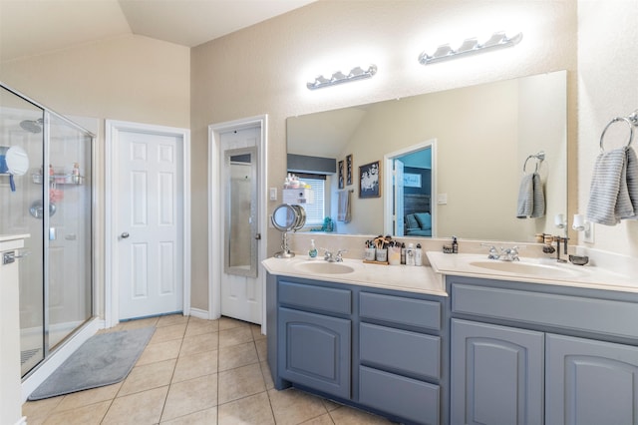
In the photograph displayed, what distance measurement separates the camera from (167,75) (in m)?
2.83

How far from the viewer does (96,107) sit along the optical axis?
259 centimetres

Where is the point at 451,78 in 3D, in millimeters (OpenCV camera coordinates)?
(940, -954, 1824)

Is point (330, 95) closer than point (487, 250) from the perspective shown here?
No

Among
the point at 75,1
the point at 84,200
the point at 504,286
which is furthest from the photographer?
the point at 84,200

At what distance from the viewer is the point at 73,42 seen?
8.06ft

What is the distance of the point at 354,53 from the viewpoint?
6.91ft

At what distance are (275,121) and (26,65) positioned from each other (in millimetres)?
2296

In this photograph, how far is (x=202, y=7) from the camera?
2309 mm

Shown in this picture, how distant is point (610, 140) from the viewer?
1.35 metres

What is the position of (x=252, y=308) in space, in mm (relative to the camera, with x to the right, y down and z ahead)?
(-690, 1001, 2668)

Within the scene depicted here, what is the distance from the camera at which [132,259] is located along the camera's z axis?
2.75 metres

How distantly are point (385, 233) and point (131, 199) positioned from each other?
2657 millimetres

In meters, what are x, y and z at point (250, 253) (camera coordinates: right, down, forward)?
(-0.71, 0.43, 2.65)

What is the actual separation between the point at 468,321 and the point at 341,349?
69cm

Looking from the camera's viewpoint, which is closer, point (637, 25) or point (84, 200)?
point (637, 25)

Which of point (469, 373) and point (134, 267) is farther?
point (134, 267)

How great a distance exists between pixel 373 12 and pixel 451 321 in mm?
2266

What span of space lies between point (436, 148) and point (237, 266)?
7.13 ft

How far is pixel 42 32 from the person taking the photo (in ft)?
7.14

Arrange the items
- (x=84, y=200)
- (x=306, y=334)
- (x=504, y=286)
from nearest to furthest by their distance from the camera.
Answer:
(x=504, y=286) < (x=306, y=334) < (x=84, y=200)

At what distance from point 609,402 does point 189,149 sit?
3.53 m

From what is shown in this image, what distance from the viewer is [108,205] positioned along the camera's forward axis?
260 centimetres
